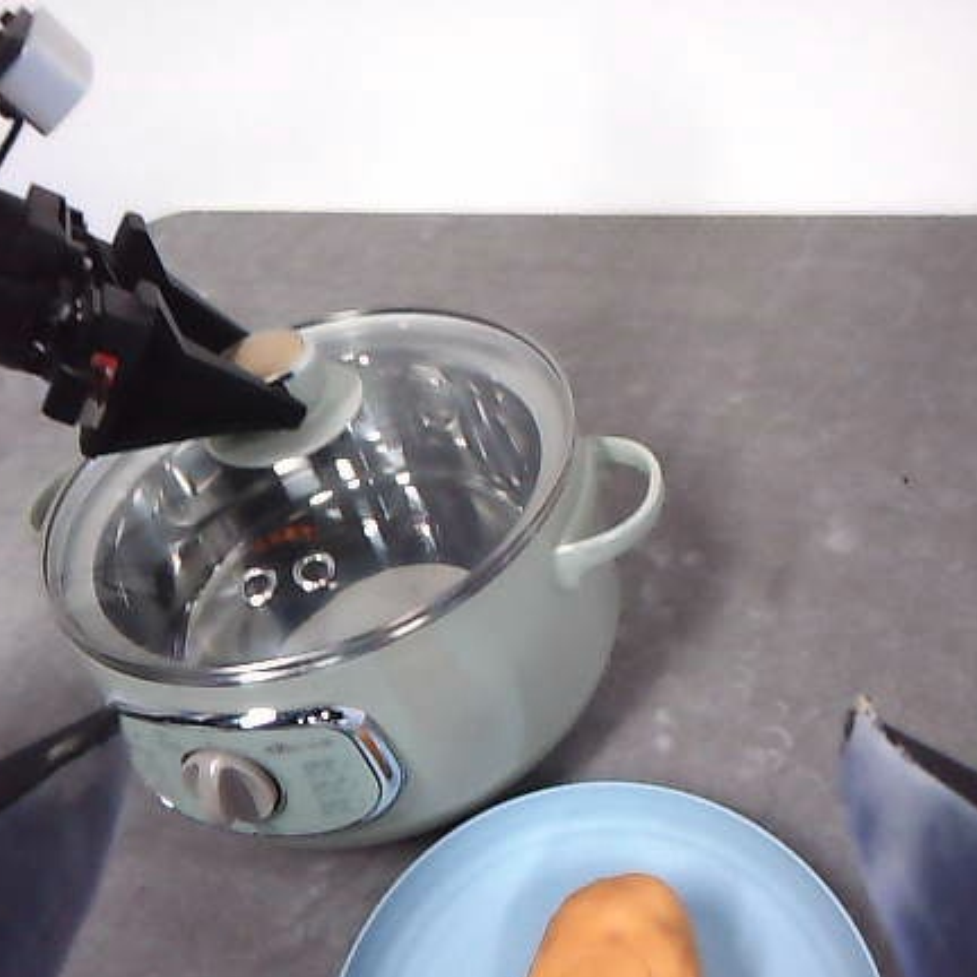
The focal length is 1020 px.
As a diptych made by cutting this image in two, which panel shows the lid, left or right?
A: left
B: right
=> A
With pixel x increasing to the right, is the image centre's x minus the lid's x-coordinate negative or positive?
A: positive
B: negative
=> A
